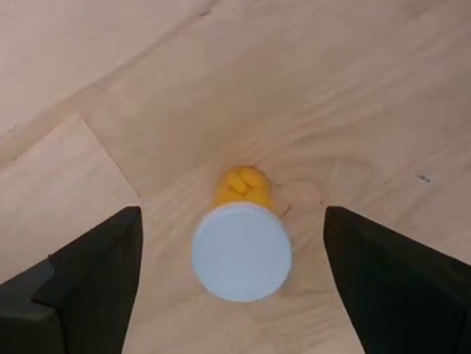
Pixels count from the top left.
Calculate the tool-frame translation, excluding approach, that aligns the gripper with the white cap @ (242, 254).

right 0.2 cm, down 0.2 cm

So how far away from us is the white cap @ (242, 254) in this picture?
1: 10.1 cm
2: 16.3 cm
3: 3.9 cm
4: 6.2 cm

1: 10.1 cm

